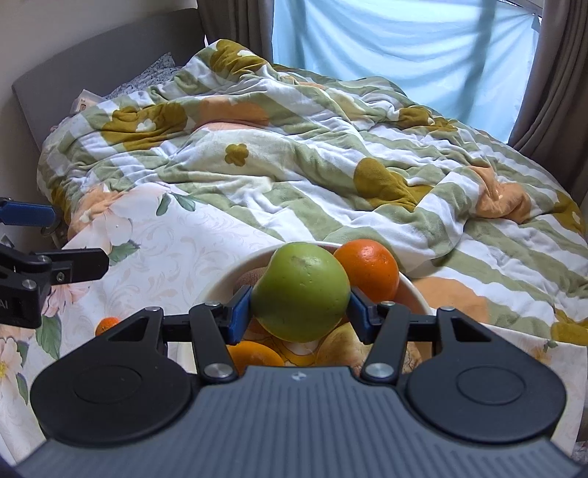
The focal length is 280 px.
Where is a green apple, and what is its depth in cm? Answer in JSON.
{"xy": [301, 296], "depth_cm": 10.9}
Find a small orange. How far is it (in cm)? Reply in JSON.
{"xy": [370, 266], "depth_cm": 18.6}
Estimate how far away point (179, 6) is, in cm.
104.8
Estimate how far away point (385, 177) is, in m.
0.577
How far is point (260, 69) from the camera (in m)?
0.825
